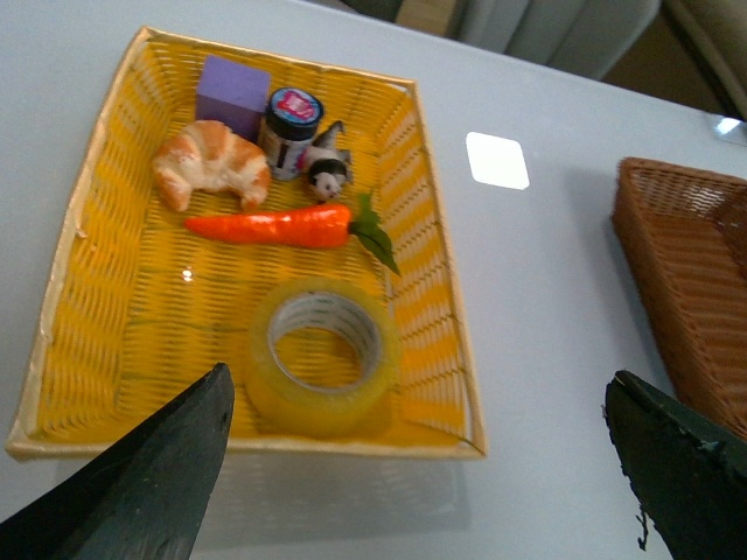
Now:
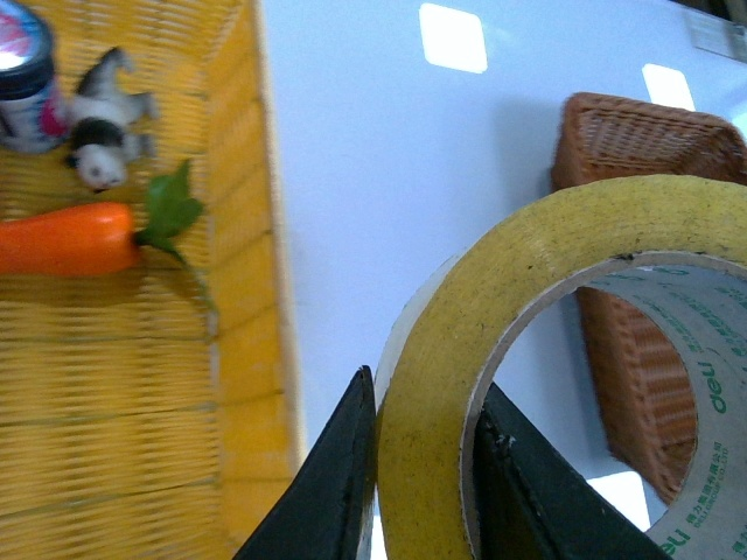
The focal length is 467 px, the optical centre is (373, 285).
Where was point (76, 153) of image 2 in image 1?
[315, 176]
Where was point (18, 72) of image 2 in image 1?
[306, 126]
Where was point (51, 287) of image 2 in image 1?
[295, 256]
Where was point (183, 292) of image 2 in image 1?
[371, 269]
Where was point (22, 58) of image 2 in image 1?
[310, 119]
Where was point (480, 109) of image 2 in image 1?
[553, 173]
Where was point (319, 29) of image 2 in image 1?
[439, 121]
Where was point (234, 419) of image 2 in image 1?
[411, 344]
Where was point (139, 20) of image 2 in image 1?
[340, 110]
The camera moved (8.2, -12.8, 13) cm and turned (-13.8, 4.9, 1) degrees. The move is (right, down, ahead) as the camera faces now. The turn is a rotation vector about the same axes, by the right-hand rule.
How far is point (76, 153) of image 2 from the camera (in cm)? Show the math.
Same point in image 1: (315, 176)
Lens distortion: small
Without the rotation = (315, 176) rotated by (13.8, -4.9, -1) degrees = (263, 46)
Shift in x = 263 − 76 = 187 px
Pixels from centre = 263 − 373 = -110 px
Depth = (focal length × move right − pixels from centre × move ahead) ÷ shift = (467 × 8.2 − (-110) × 13) ÷ 187 = (3829.4 − (-1430)) ÷ 187 = 5259.4 ÷ 187 = 28.1 cm
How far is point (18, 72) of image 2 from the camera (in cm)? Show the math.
Same point in image 1: (306, 126)
Lens distortion: small
Without the rotation = (306, 126) rotated by (13.8, -4.9, -1) degrees = (249, -16)
Shift in x = 249 − 18 = 231 px
Pixels from centre = 249 − 373 = -124 px
Depth = (focal length × move right − pixels from centre × move ahead) ÷ shift = (467 × 8.2 − (-124) × 13) ÷ 231 = (3829.4 − (-1612)) ÷ 231 = 5441.4 ÷ 231 = 23.6 cm
